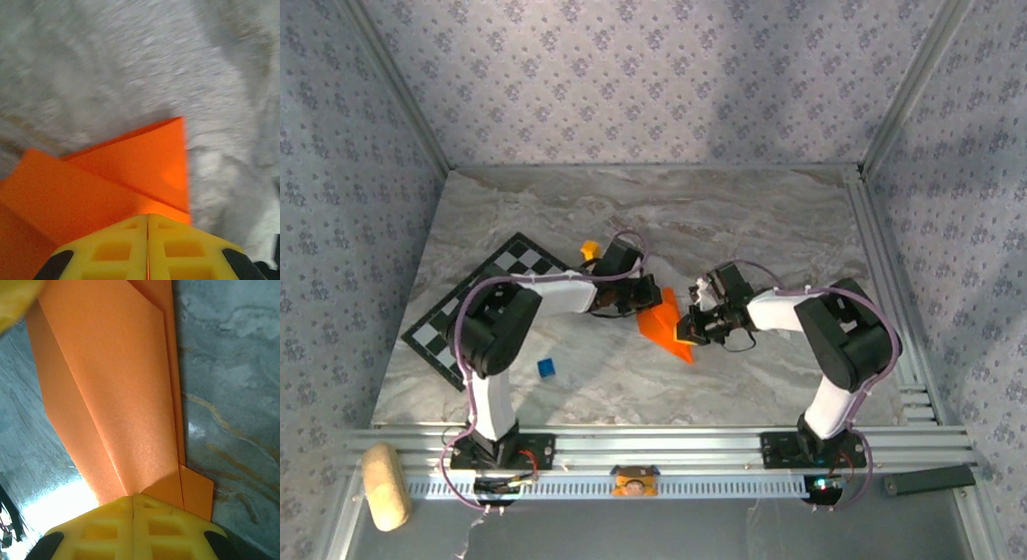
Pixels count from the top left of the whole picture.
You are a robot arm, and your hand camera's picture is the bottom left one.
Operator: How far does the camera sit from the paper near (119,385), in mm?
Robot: It's roughly 76 mm from the lens.
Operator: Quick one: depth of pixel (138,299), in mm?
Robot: 61 mm, roughly.
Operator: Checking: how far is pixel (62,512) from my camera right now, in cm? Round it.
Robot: It's 17 cm away.
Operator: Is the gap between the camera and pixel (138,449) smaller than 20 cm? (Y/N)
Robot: Y
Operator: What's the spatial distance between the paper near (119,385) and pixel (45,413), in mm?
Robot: About 82 mm.
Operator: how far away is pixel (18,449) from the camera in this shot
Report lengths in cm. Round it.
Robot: Maybe 21 cm.
